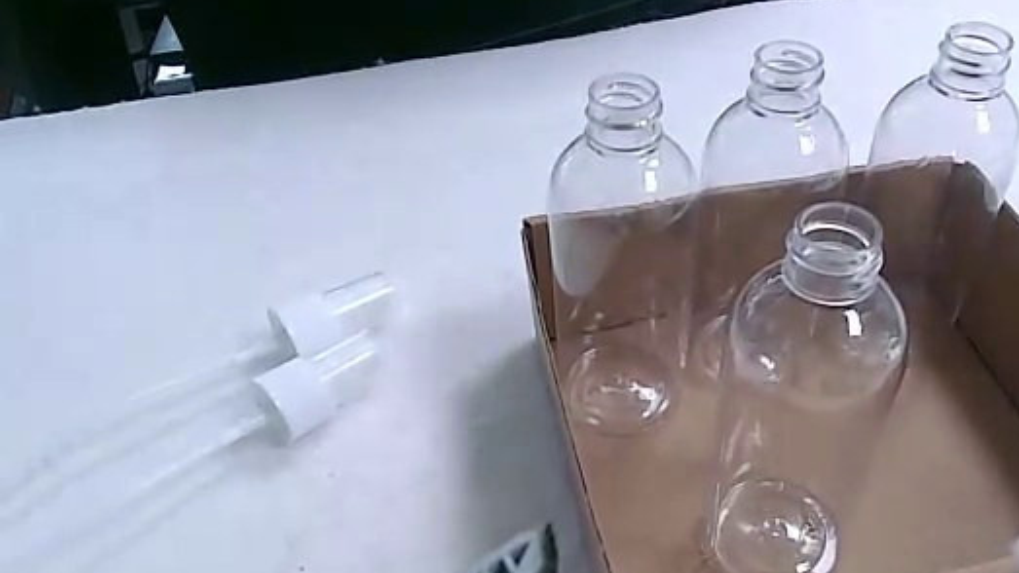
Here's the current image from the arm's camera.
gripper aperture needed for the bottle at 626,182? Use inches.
1.8
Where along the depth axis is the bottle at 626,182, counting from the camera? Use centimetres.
26.7
